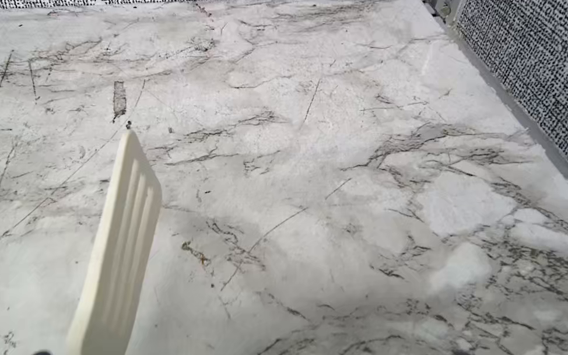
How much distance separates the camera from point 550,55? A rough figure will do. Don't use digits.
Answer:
thirty-five centimetres
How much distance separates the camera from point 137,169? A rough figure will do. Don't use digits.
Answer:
sixteen centimetres
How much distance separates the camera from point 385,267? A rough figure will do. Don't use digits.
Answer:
twenty-one centimetres
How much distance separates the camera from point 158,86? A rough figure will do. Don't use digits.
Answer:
twenty-nine centimetres
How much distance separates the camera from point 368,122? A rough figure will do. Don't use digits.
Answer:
twenty-eight centimetres
